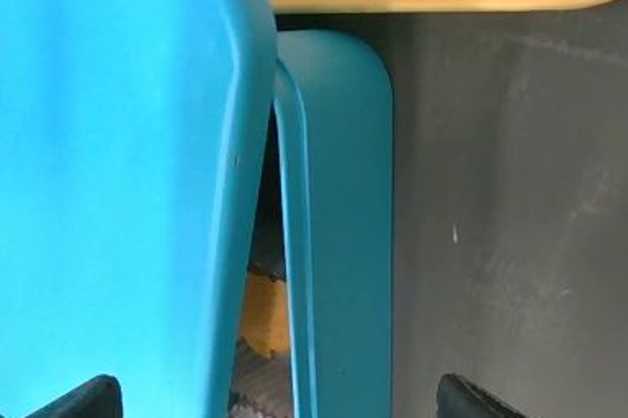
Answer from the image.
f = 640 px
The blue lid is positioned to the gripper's left.
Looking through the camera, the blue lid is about twenty centimetres away.
